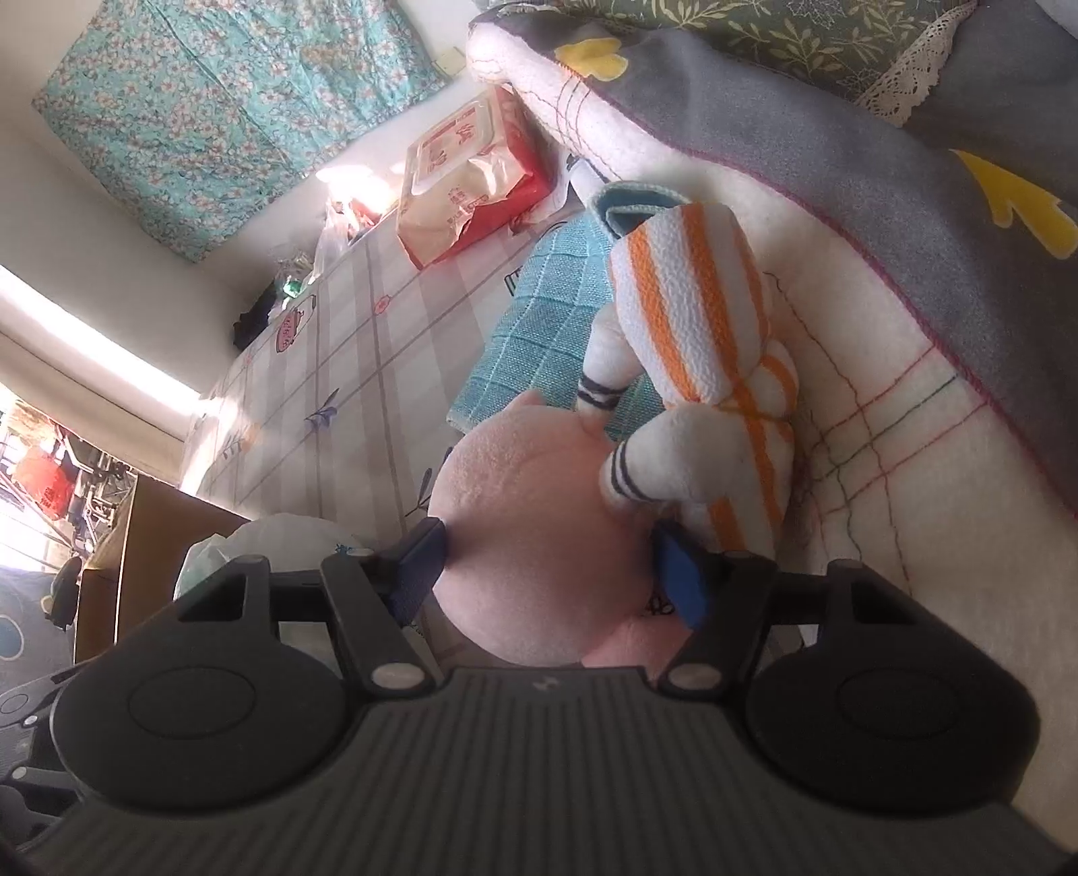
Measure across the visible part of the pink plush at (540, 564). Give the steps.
True span: about 6.0 cm
Edges: (451, 621), (635, 505)
Span in the image = sqrt((635 - 451)^2 + (621 - 505)^2) = 218 px
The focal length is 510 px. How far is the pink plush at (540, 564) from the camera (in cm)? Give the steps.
Distance = focal length * true span / span in the image = 510 * 6.0 / 218 = 14.0 cm
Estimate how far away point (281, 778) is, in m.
0.037
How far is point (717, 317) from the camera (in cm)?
12.2
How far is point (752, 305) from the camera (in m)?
0.123
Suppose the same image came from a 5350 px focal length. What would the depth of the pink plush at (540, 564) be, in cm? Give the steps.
Distance = focal length * true span / span in the image = 5350 * 6.0 / 218 = 147.2 cm
